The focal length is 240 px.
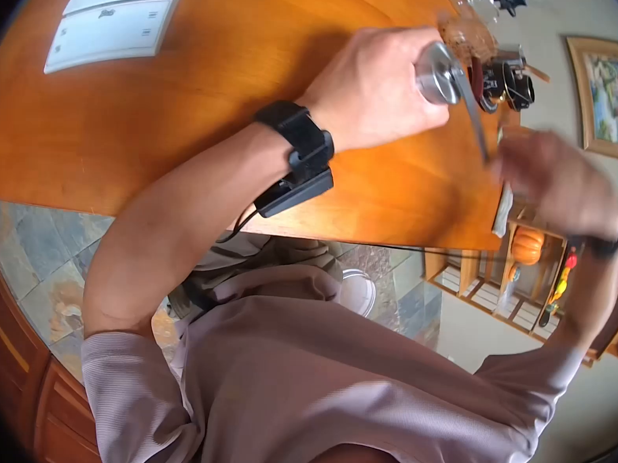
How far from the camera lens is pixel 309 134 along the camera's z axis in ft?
0.467

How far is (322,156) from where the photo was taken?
156 millimetres

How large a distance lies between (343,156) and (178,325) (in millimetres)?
350

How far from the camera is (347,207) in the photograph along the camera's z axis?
268 millimetres

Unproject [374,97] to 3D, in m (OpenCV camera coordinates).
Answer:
(0.042, -0.086, 0.134)

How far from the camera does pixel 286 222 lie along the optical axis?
241mm

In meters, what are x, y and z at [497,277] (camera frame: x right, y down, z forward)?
(1.256, 0.326, 1.241)

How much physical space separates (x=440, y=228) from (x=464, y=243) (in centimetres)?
11.8

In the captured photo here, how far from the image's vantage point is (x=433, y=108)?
0.144 m

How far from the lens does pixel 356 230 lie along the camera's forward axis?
0.288m

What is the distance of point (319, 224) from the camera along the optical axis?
259mm

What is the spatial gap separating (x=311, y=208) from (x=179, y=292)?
0.249 m

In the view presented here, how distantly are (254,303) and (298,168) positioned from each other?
24.1 cm

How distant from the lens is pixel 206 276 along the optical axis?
348mm

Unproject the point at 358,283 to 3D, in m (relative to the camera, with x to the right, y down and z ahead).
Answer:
(0.219, 0.236, 1.049)

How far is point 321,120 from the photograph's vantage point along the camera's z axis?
0.475ft

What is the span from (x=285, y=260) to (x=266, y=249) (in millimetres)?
39
